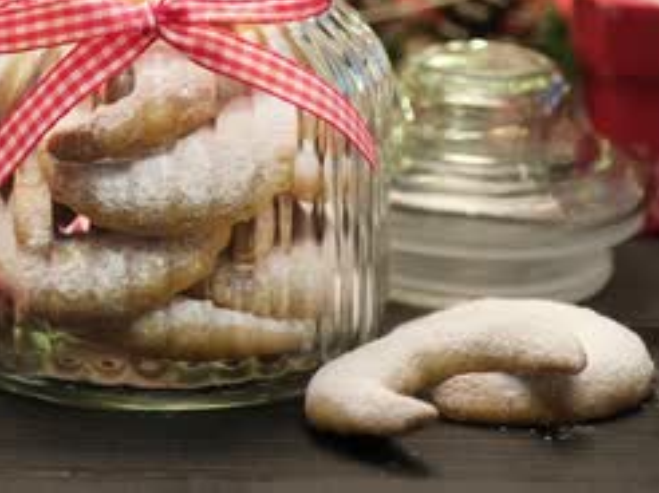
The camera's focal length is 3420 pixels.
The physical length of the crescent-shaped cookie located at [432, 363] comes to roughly 6.4 centimeters.
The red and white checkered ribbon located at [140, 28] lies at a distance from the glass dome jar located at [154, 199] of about 4.1 centimeters.
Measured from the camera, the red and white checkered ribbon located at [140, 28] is 79.8 centimeters away.
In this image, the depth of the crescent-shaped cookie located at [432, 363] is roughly 80.6 centimeters.
